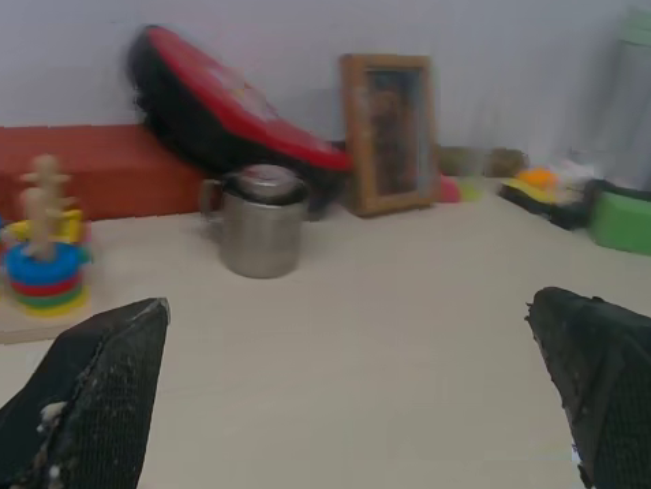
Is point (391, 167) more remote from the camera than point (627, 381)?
Yes

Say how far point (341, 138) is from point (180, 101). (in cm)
About 28.4 cm

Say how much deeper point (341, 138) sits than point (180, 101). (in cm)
About 23.7 cm

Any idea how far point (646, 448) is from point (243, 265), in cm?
About 41.0 cm

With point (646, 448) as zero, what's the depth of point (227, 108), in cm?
About 42.3 cm

